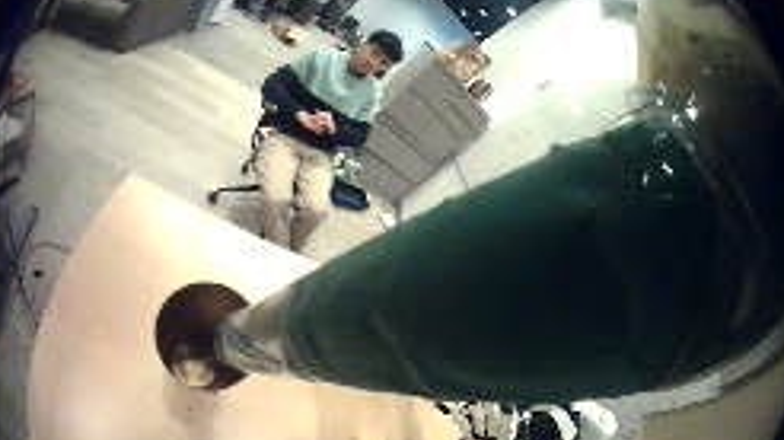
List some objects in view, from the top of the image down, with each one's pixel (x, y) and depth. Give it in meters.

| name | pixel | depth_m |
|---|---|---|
| gray cabinet | [428, 116] | 1.918 |
| office chair | [259, 132] | 1.167 |

